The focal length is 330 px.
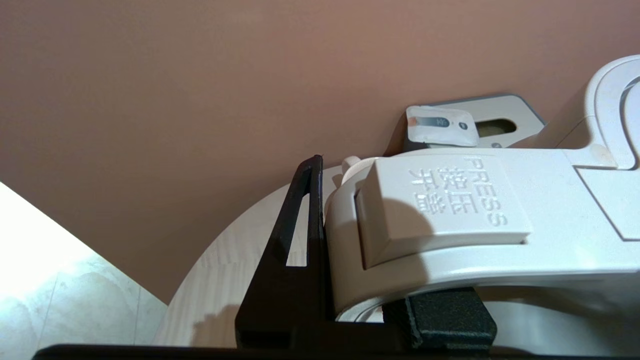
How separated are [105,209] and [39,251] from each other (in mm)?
1189

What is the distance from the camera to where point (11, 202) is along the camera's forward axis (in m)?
1.447

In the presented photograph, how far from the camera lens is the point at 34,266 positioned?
49.85 inches

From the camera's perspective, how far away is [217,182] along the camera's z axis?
1.633ft

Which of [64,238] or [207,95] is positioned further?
[64,238]

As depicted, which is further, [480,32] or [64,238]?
[64,238]

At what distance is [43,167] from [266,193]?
11.64 inches

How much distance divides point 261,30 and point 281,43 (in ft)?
0.081

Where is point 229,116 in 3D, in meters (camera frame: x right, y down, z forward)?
(-0.115, -0.084, 0.409)

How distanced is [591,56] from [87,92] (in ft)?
2.210

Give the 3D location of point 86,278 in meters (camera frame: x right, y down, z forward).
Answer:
(-0.902, 0.366, 1.238)

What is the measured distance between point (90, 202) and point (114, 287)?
3.127ft

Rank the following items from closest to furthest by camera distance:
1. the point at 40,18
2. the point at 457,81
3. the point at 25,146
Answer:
1. the point at 40,18
2. the point at 25,146
3. the point at 457,81

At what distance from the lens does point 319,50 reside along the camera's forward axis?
36.7 cm

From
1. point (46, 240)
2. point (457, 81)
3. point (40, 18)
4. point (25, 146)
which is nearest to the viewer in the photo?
point (40, 18)

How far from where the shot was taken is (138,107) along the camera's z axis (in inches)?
14.54

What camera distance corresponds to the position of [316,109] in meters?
0.437

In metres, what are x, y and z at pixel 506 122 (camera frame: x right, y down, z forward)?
(0.253, -0.083, 0.444)

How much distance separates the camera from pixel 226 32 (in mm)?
328

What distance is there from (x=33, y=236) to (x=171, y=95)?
146.4 centimetres

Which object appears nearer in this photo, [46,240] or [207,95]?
[207,95]

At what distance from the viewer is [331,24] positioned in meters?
0.347

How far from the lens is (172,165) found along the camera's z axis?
448mm
